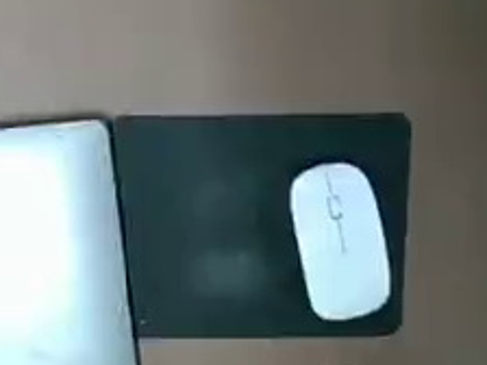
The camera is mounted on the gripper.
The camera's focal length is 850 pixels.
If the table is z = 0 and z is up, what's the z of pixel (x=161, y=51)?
0.0 in.
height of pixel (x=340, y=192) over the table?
0.8 in.
